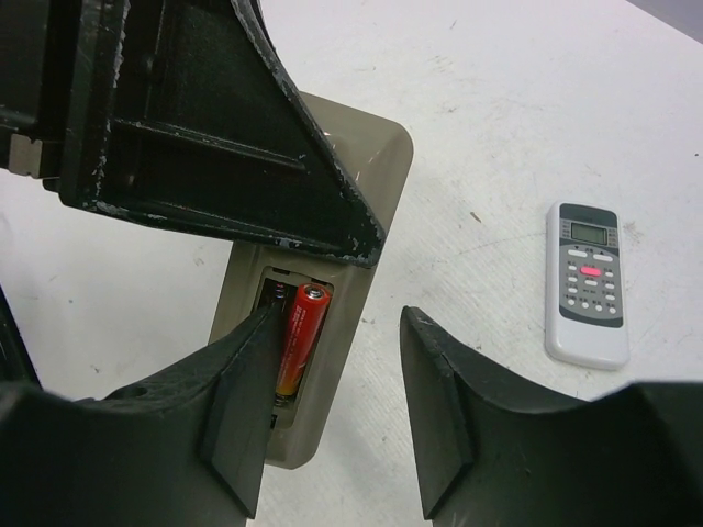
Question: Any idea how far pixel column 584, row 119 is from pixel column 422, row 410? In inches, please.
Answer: Close to 16.1 in.

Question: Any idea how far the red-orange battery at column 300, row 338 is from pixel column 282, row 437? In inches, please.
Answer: Close to 1.5 in.

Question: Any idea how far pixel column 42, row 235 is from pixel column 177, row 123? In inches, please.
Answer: Close to 12.9 in.

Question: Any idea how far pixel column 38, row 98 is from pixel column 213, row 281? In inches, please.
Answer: Close to 9.8 in.

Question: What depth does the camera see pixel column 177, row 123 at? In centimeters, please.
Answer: That's 11.5 cm.

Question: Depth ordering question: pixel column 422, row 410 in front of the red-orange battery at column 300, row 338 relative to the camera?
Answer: yes

